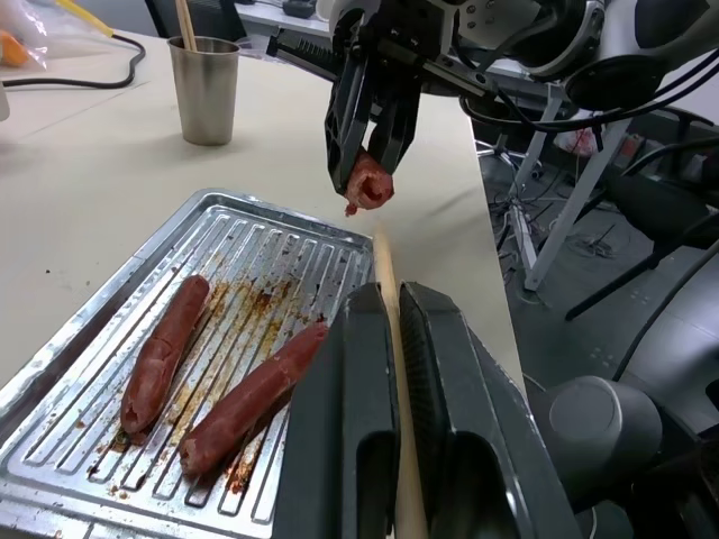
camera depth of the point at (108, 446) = 6.9 inches.
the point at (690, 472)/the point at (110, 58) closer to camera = The point at (690, 472).
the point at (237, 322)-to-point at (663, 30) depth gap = 1.8 inches.
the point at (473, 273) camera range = 13.2 inches.
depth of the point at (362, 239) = 12.7 inches.
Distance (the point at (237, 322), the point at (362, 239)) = 4.6 inches.
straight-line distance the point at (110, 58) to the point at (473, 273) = 23.8 inches.
